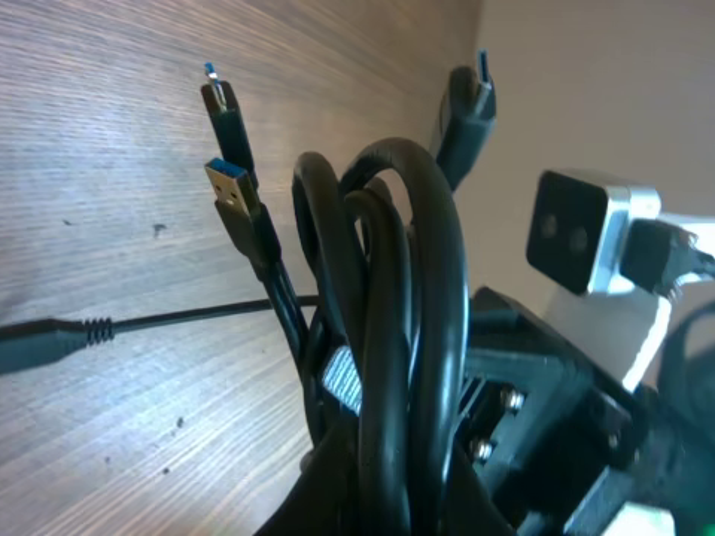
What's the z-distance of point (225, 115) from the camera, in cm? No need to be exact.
13 centimetres
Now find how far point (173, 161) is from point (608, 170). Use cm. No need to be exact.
71 centimetres
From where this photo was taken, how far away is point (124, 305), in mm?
269 millimetres
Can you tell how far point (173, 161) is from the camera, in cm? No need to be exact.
28 centimetres
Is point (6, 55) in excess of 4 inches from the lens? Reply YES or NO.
YES
